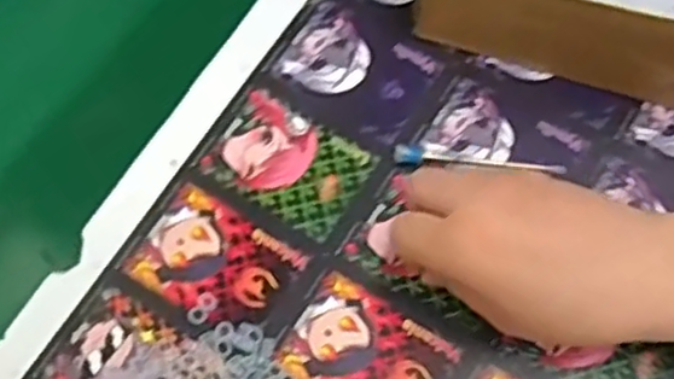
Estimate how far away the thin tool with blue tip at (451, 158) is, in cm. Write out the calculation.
Opposite edges: (393, 161), (564, 168)
Physical span ≈ 9.1 cm
Span in pixels = √((564 − 393)² + (168 − 161)²) = 171 px
Focal length ≈ 790 px
Distance from the camera = focal length × physical span ÷ span in pixels = 790 × 9.1 ÷ 171 = 42.0 cm
